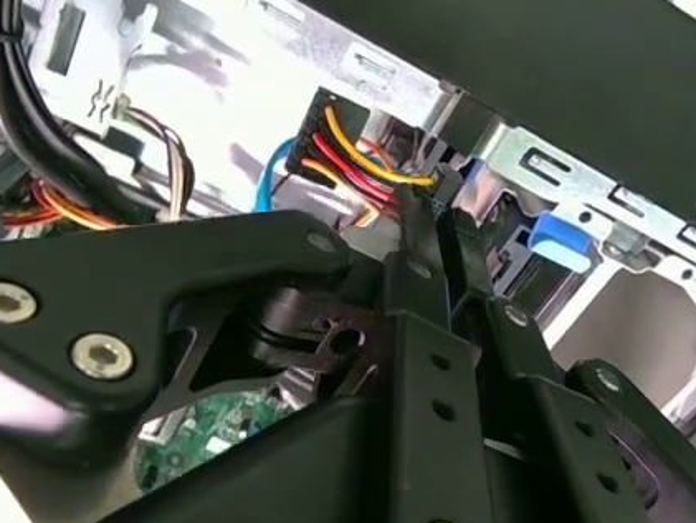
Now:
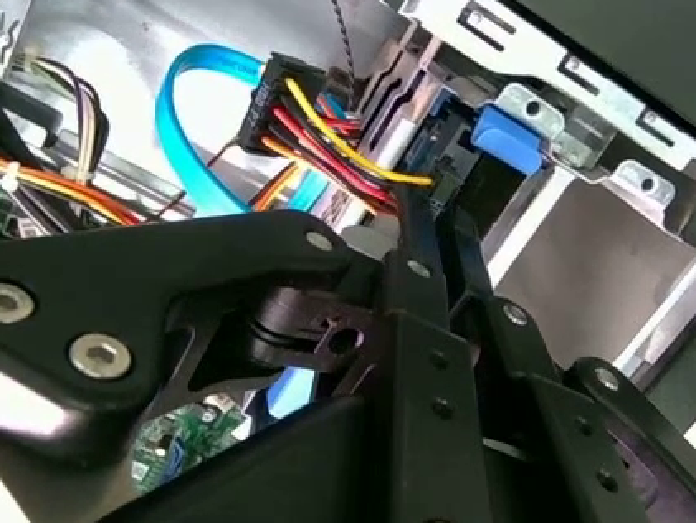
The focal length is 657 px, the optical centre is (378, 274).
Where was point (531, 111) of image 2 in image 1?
[583, 219]
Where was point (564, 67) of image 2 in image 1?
[613, 195]
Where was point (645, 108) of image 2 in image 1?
[685, 225]
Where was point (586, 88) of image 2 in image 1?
[632, 212]
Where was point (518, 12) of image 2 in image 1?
[571, 155]
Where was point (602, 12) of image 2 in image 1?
[649, 158]
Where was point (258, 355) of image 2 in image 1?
on the gripper
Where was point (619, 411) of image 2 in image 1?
on the gripper
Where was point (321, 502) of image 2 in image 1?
on the gripper
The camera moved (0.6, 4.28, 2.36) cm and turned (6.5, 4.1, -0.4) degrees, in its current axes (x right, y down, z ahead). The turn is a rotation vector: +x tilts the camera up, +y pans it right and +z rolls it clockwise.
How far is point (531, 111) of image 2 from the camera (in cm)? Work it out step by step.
Match in image 1: (583, 219)
Lens distortion: small
With the camera's turn undone = (583, 219) rotated by (-6.5, -4.1, 0.4) degrees = (532, 295)
Parallax in y = 295 - 111 = 184 px
Pixels from centre = 295 - 274 = 21 px
Depth = (focal length * move down - pixels from centre * move ahead) / parallax = (657 * 4.28 - 21 * 2.36) / 184 = (2811.96 - 49.56) / 184 = 2762.4 / 184 = 15.0 cm
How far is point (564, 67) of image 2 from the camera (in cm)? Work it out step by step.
Match in image 1: (613, 195)
Lens distortion: small
With the camera's turn undone = (613, 195) rotated by (-6.5, -4.1, 0.4) degrees = (560, 272)
Parallax in y = 272 - 67 = 205 px
Pixels from centre = 272 - 274 = -2 px
Depth = (focal length * move down - pixels from centre * move ahead) / parallax = (657 * 4.28 - (-2) * 2.36) / 205 = (2811.96 - (-4.72)) / 205 = 2816.68 / 205 = 13.7 cm
